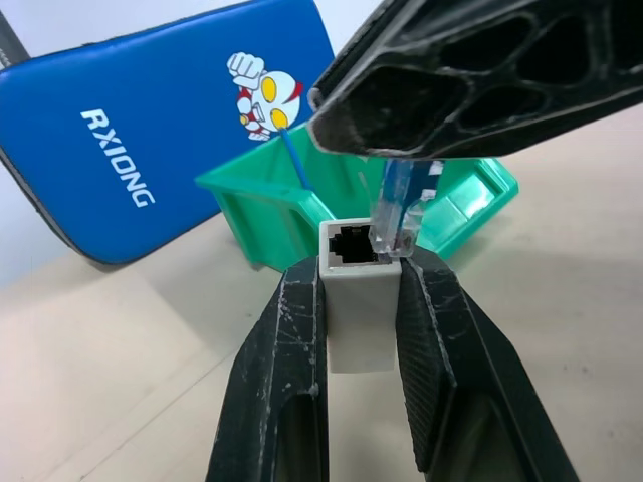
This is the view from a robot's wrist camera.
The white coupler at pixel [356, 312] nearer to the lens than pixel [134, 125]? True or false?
true
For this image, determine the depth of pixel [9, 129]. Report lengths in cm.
29.6
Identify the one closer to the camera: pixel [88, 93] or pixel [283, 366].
pixel [283, 366]
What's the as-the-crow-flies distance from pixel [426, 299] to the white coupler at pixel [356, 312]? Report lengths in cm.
2.1
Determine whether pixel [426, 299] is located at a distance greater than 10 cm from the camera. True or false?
false
